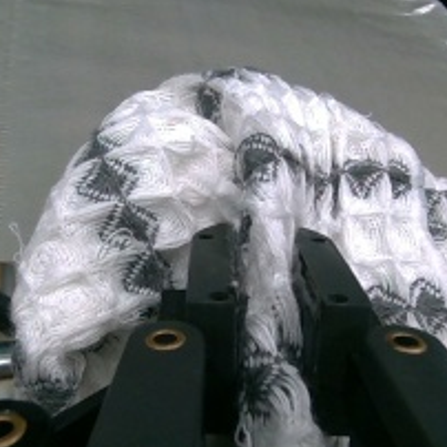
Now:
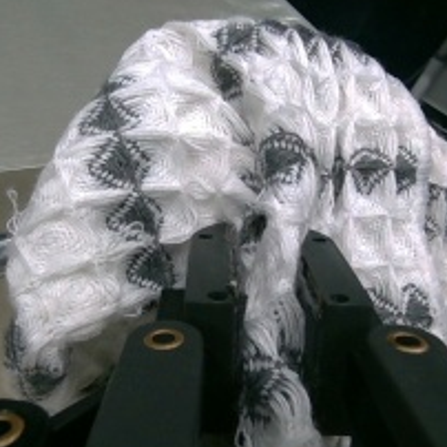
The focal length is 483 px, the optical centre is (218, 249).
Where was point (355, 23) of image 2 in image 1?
out of view
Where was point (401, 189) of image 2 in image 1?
moved
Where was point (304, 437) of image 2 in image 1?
moved
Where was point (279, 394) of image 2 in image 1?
moved
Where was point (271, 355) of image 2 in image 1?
moved
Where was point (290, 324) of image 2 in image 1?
moved
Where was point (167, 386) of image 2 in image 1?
on the gripper
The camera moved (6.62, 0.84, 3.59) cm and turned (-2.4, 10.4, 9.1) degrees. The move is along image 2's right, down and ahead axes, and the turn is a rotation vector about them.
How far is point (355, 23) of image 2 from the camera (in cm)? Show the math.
Match in image 1: out of view, so can't triangulate
Estimated depth ≈ 151.3 cm
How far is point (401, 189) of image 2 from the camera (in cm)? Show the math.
Match in image 1: it moved, so can't triangulate
Estimated depth ≈ 12.1 cm
